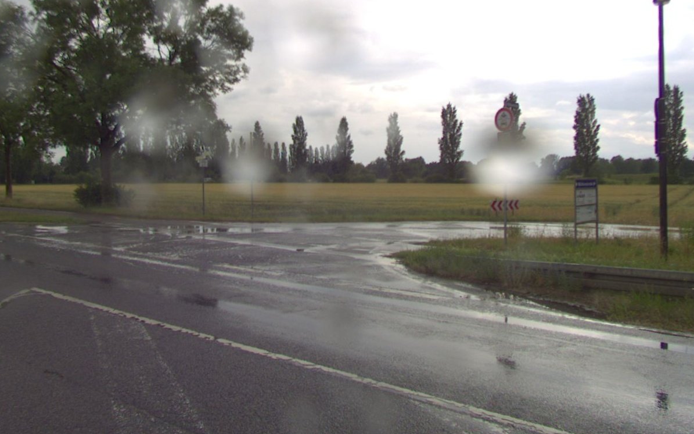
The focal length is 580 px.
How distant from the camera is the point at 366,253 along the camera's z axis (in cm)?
1337

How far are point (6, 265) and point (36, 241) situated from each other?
18.0ft

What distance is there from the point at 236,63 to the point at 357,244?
805 inches

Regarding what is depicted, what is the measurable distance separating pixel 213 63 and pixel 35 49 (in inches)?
439

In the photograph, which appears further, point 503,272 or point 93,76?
point 93,76

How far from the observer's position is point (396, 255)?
12.9 m

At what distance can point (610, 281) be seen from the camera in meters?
8.31

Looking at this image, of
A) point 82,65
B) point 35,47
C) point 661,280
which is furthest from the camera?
point 35,47

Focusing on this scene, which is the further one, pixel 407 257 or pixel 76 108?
pixel 76 108

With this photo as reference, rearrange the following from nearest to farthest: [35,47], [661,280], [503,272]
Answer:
[661,280]
[503,272]
[35,47]

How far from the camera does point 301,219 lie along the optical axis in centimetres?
2436

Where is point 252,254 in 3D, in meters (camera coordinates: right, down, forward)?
(-2.05, 0.80, 12.58)

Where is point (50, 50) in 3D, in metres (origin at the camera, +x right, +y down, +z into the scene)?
(-14.29, -7.77, 26.37)

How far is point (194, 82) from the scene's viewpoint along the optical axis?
29.1 meters

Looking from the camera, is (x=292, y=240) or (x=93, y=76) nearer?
(x=292, y=240)

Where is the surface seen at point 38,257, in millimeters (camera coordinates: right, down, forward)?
(-6269, 812, 11370)

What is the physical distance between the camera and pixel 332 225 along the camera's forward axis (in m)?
23.8

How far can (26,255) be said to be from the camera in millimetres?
11783

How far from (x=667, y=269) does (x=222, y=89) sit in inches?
1095

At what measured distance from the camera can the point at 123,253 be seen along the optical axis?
12.6m

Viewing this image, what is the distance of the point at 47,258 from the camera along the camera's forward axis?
11.1 meters

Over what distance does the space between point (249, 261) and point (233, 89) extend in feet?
76.8

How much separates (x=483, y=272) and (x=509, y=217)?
22.7 metres
